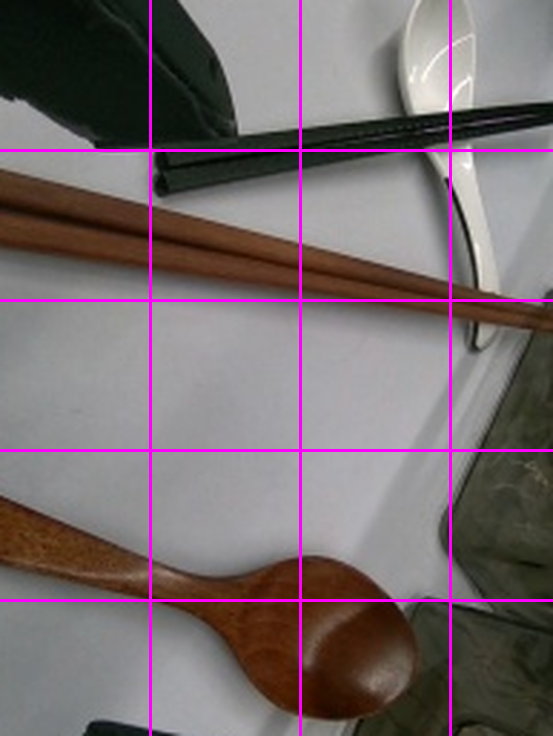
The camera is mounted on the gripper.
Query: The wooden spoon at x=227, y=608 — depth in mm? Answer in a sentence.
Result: The estimated depth of the wooden spoon at x=227, y=608 from the camera is 153 mm.
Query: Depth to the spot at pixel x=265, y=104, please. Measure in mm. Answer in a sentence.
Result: The scene depth at the spot at pixel x=265, y=104 is 191 mm.
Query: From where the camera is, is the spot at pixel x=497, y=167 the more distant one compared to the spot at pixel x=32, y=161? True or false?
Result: True.
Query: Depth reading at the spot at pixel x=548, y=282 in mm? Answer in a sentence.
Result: By my estimate, the spot at pixel x=548, y=282 is 302 mm from the camera.
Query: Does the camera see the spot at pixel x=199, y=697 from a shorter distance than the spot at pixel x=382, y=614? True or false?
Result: True.
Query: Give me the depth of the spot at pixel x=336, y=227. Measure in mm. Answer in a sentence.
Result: Relative to the camera, the spot at pixel x=336, y=227 sits at a depth of 207 mm.
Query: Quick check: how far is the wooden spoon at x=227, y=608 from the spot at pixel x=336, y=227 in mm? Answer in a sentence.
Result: The wooden spoon at x=227, y=608 and the spot at pixel x=336, y=227 are 123 mm apart.
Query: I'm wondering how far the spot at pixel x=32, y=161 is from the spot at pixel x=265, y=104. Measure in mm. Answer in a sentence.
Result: The distance separating the spot at pixel x=265, y=104 and the spot at pixel x=32, y=161 is roughly 79 mm.
